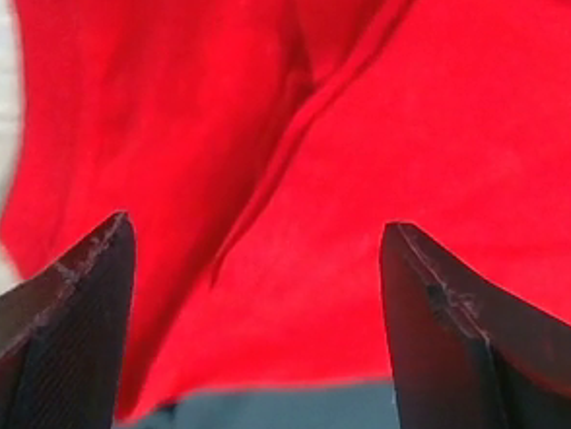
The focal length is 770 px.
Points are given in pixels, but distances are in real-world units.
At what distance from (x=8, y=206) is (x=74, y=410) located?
0.149m

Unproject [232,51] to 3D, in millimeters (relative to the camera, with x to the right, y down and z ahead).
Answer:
(-15, -46, 210)

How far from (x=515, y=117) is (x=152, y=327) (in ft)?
0.455

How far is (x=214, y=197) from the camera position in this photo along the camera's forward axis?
239mm

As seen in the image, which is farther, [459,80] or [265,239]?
[265,239]

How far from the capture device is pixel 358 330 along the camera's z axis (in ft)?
0.906

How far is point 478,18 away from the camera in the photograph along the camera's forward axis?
0.678ft

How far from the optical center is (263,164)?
232mm

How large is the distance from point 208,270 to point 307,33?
0.086 m

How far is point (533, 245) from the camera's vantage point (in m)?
0.256

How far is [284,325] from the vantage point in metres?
0.269

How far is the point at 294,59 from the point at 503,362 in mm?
146

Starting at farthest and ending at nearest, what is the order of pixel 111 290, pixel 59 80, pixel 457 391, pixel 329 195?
pixel 329 195
pixel 59 80
pixel 111 290
pixel 457 391

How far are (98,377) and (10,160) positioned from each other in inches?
5.16

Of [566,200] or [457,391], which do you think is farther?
[566,200]

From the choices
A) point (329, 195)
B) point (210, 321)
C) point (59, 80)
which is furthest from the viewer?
point (210, 321)

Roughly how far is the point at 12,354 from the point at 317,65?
0.485 feet

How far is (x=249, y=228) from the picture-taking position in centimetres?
24.3

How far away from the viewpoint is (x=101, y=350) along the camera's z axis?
0.390 feet

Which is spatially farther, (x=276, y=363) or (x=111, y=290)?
(x=276, y=363)

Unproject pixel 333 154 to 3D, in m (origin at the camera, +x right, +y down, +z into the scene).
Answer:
(0.014, -0.018, 0.229)

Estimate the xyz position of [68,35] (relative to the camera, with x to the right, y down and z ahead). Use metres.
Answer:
(-0.060, -0.049, 0.205)

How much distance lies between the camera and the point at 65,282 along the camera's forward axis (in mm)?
109
